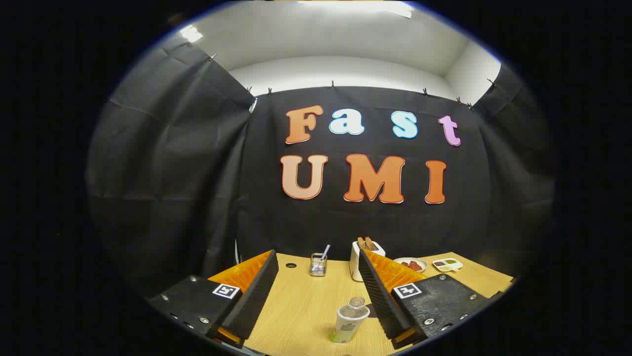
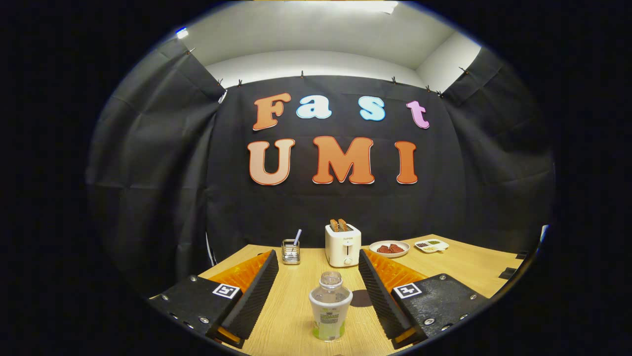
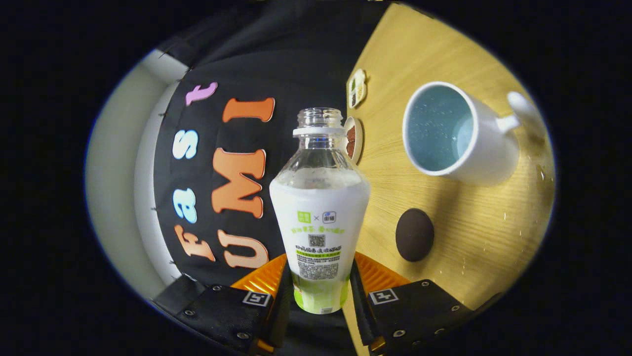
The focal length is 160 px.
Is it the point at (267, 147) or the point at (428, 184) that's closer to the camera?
The point at (428, 184)

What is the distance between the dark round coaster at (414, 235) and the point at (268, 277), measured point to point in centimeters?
Approx. 24.3 centimetres

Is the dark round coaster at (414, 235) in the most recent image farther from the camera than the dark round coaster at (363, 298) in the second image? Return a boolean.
False

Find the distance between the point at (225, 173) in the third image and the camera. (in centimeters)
Approx. 69.5 centimetres

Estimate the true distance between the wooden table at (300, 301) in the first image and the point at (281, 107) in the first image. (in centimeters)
Approx. 132.7 centimetres

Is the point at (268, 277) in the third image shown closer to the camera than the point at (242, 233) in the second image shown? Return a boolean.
True

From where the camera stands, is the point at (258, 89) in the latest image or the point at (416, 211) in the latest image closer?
The point at (416, 211) in the latest image

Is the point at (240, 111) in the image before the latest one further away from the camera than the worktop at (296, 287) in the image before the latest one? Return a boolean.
True

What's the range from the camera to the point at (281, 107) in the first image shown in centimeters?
Approx. 107.2 centimetres

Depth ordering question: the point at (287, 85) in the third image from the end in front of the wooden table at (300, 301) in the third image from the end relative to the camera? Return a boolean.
False

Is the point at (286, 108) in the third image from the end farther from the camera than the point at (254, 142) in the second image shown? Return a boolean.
True

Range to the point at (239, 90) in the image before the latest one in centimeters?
Approx. 95.8 centimetres

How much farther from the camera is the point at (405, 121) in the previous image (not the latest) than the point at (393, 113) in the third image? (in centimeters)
66.2 centimetres

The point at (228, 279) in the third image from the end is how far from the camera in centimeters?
Approx. 7.8 centimetres

